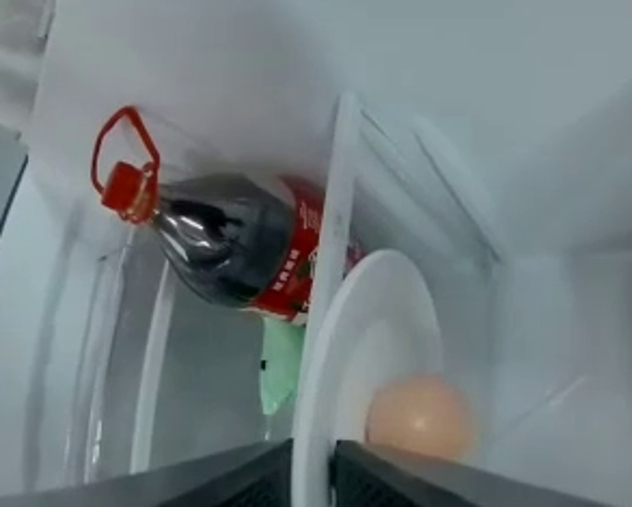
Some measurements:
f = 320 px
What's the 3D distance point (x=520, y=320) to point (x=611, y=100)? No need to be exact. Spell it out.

twenty-five centimetres

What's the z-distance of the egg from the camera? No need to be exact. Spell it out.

twelve centimetres

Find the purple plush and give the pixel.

not visible

